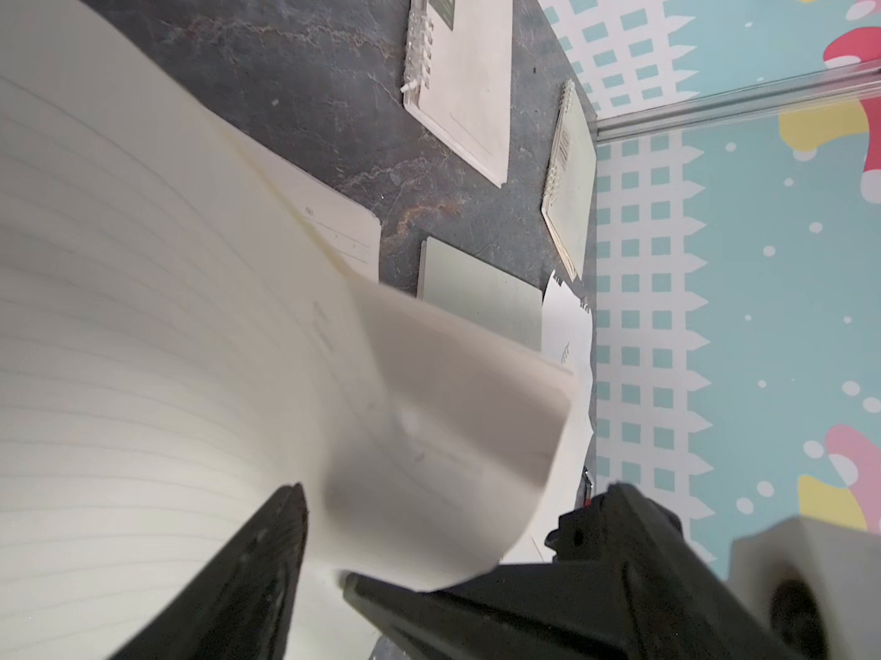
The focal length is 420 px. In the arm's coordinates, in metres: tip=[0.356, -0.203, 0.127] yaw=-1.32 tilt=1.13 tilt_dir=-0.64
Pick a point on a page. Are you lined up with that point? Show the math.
Page: pixel (109, 360)
Spot straight below the gripper: (188, 448)
Error right in the picture ~ -0.027 m
Error up in the picture ~ 0.031 m
Picture right, in the arm's axes = (cos(yaw), sin(yaw)) = (cos(-1.32), sin(-1.32)) = (0.248, -0.969)
Picture up, in the arm's axes = (-sin(yaw), cos(yaw)) = (0.969, 0.248)
Move = error right * picture right + error up * picture up = -0.027 * (0.248, -0.969) + 0.031 * (0.969, 0.248) = (0.023, 0.034) m
Goal = tip + move = (0.356, -0.203) + (0.023, 0.034) = (0.379, -0.169) m
Length of the move = sqrt(0.023**2 + 0.034**2) = 0.041 m
Lined up (within 0.02 m)? 0.041 >= 0.02, so no
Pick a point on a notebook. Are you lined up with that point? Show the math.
Notebook: pixel (460, 15)
Spot straight below the gripper: (188, 448)
Error right in the picture ~ 0.164 m
Error up in the picture ~ 0.260 m
Picture right, in the arm's axes = (cos(yaw), sin(yaw)) = (cos(-1.32), sin(-1.32)) = (0.248, -0.969)
Picture up, in the arm's axes = (-sin(yaw), cos(yaw)) = (0.969, 0.248)
Move = error right * picture right + error up * picture up = 0.164 * (0.248, -0.969) + 0.260 * (0.969, 0.248) = (0.293, -0.094) m
Goal = tip + move = (0.356, -0.203) + (0.293, -0.094) = (0.649, -0.297) m
Length of the move = sqrt(0.293**2 + (-0.094)**2) = 0.308 m
Lined up (within 0.02 m)? 0.308 >= 0.02, so no
